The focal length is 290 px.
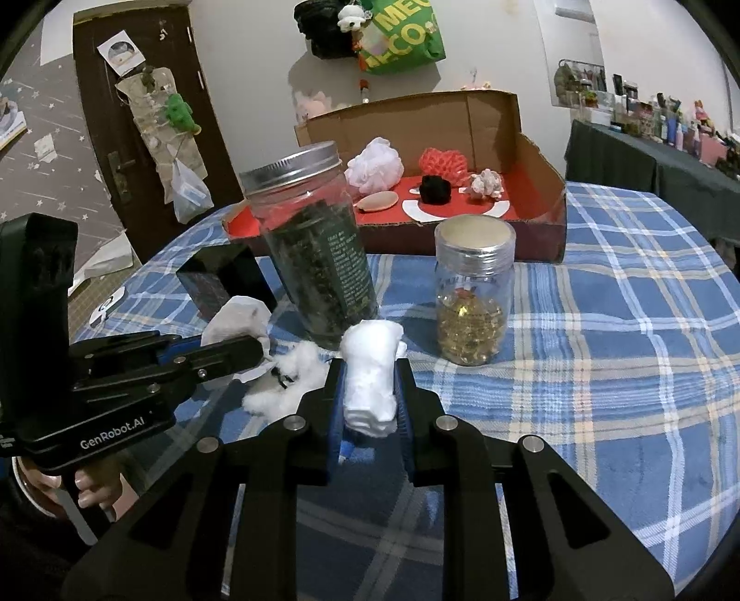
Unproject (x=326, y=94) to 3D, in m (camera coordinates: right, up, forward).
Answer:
(-0.193, 0.954, 1.103)

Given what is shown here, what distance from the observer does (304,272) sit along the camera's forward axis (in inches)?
6.18

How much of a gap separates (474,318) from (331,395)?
3.37 inches

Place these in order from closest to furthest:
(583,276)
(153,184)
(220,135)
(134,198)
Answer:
(583,276) → (134,198) → (153,184) → (220,135)

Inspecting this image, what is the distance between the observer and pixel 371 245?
0.253 meters

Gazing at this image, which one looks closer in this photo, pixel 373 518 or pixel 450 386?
pixel 373 518

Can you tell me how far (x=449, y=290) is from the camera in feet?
0.449

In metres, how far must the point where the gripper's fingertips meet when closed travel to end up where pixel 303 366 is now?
0.056

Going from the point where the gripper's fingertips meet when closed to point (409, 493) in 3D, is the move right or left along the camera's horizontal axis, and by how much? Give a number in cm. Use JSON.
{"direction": "right", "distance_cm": 1.8}

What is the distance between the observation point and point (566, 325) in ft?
0.515

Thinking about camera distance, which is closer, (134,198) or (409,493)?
(409,493)

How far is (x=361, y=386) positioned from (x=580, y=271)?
0.684 ft

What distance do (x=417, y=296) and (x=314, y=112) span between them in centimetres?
125.3

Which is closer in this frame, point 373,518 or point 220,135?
point 373,518

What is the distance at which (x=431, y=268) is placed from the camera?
0.758ft

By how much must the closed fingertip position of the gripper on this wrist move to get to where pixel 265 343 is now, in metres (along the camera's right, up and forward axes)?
(-0.061, 0.008, 0.029)

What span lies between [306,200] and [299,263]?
0.119ft

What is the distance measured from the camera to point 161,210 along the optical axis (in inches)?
42.84

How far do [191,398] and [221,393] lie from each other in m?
0.030

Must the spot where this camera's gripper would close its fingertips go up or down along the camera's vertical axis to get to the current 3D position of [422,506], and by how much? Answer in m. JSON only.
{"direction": "down", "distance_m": 0.060}

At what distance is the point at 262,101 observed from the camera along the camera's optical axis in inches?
47.00

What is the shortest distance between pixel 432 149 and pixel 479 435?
0.367 m

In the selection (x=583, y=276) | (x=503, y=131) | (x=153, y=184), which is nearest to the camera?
(x=583, y=276)

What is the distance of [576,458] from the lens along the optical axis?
0.095 metres

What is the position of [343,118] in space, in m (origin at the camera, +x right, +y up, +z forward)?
(-0.040, 0.300, 0.418)

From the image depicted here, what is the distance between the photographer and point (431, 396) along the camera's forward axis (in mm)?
93

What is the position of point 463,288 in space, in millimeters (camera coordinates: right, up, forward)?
(46, 3, 130)
